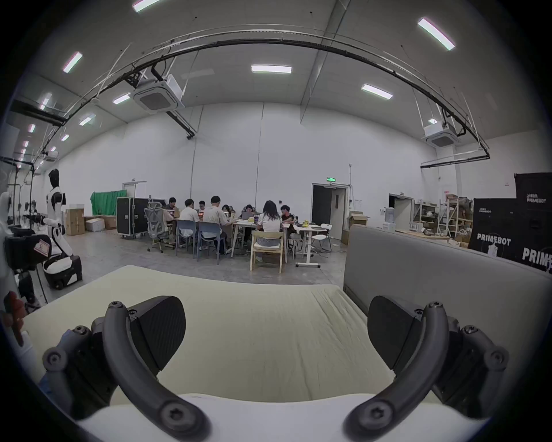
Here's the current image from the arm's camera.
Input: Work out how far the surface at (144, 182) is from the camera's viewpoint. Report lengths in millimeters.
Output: 5597 millimeters
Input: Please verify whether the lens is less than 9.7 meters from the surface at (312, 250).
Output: yes
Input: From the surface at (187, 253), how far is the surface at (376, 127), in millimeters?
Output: 8842 millimeters
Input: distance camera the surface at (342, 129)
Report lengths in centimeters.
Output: 586.5 centimeters
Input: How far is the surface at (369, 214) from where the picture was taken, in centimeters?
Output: 621.9 centimeters
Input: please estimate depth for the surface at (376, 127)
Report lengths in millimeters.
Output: 5909 millimeters
